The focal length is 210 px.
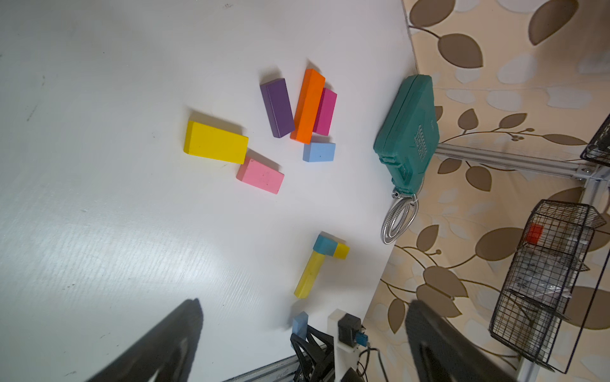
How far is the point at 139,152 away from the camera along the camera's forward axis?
7.37 inches

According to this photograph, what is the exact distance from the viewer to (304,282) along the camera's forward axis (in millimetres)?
407

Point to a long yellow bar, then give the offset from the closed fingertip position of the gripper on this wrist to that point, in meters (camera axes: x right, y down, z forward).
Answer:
[309,273], offset (0.010, 0.099, 0.314)

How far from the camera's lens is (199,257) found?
0.832 ft

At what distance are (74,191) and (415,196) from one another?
688mm

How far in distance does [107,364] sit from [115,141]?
21.4 cm

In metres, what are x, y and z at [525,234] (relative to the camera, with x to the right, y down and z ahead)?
(0.576, 0.107, 0.554)

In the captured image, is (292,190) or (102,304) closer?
(102,304)

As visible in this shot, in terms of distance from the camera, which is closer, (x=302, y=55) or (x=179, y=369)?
(x=179, y=369)

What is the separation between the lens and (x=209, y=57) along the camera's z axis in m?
0.205

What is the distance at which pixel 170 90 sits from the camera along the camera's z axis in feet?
0.623

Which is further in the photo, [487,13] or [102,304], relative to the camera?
[487,13]

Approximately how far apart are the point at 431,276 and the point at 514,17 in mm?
677

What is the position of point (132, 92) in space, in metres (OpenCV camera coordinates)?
(-0.140, -0.074, 0.173)

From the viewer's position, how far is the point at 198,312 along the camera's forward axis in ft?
0.309

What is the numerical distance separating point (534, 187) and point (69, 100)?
100.8cm

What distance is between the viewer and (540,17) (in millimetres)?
355

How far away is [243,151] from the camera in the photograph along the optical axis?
0.785 ft
